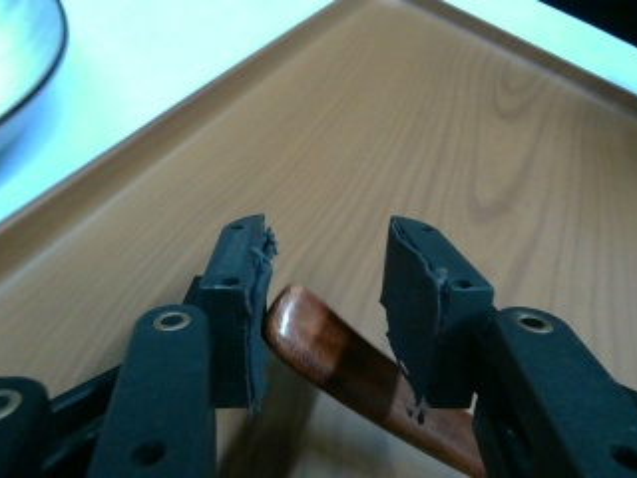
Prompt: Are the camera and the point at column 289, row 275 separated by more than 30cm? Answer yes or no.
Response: No.

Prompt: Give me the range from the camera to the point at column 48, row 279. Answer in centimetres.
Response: 10.5

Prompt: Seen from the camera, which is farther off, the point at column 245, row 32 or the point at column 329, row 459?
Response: point at column 245, row 32

